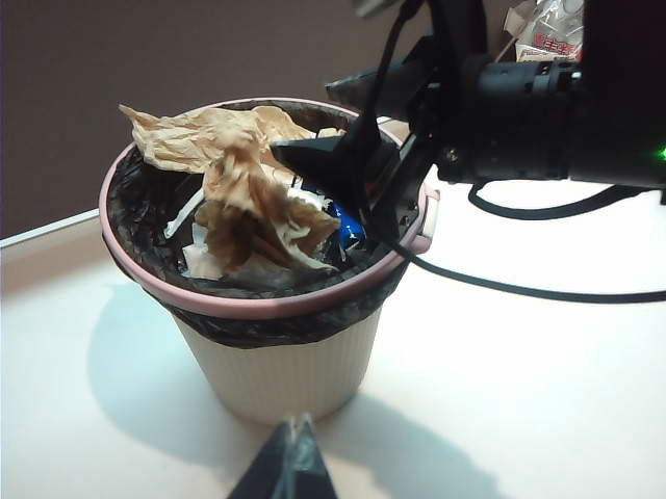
The distance between the lens and the can @ (277, 353) is 36.6 centimetres.
Depth-wise, of the spot at (464, 48) and the spot at (342, 468), the nearer is the spot at (464, 48).
The spot at (356, 48) lies at roughly 74.7 centimetres from the camera.
Subtracting the depth of the spot at (357, 181) from that of the spot at (203, 219) gives 11.4 centimetres.
The distance of the can @ (277, 353) from the spot at (203, 219) is about 11.7 centimetres.
Of the two, the spot at (629, 209) and the spot at (286, 454), the farther is the spot at (629, 209).
Between the spot at (357, 181) and the spot at (286, 454), the distance is 16.7 centimetres.
